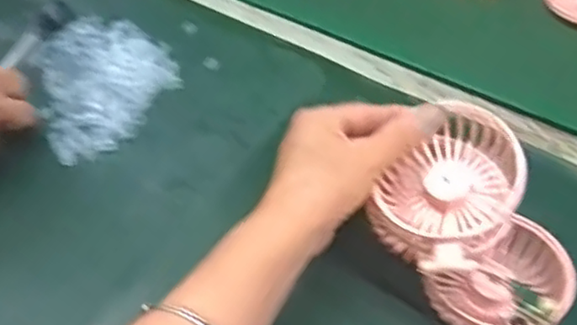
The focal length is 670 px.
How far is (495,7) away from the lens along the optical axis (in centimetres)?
69.2

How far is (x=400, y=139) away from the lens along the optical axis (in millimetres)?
405

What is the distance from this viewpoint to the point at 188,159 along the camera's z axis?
1.717 feet

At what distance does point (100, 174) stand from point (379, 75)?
10.15 inches

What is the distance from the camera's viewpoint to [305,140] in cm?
39.8

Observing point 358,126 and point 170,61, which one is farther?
point 170,61

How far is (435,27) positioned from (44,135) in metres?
0.406

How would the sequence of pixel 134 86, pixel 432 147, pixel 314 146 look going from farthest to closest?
1. pixel 134 86
2. pixel 432 147
3. pixel 314 146

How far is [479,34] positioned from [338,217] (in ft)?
1.287

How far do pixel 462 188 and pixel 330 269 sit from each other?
4.07 inches

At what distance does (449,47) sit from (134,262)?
0.404 m

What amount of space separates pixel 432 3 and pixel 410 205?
34.6 cm

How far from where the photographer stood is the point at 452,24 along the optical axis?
0.698 m

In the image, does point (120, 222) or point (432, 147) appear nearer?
point (432, 147)

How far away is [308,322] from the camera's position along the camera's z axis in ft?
1.405

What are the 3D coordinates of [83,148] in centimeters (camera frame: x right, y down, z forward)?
(-16.1, -1.1, 52.4)

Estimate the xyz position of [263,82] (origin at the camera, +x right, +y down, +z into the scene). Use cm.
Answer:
(-2.1, -6.9, 57.8)

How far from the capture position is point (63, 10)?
0.545 meters

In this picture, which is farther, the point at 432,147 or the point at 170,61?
the point at 170,61

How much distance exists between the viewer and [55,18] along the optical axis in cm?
54.5

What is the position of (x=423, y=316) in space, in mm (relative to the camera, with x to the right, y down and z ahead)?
(88, 100, 442)

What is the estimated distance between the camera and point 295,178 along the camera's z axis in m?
0.382

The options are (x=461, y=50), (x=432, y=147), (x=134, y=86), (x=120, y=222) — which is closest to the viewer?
(x=432, y=147)
